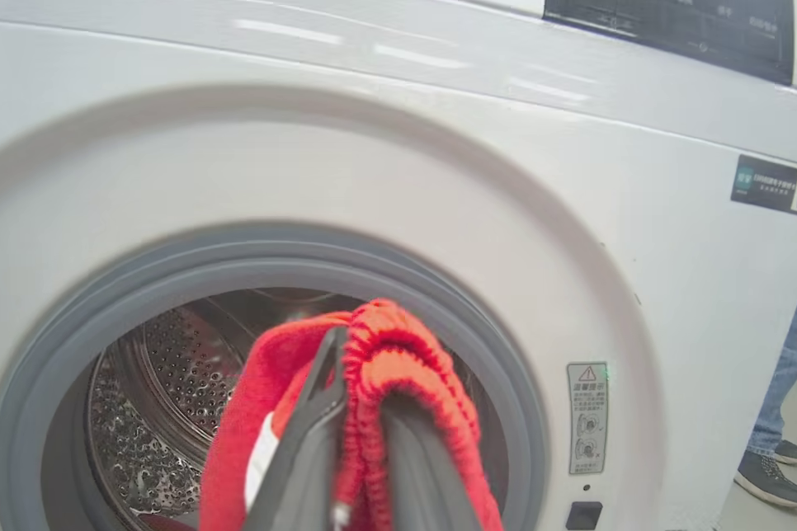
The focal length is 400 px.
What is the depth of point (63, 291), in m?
0.181
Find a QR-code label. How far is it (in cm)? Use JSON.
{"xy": [777, 184], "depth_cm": 20.4}
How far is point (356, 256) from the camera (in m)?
0.195
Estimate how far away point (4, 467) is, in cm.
19.4
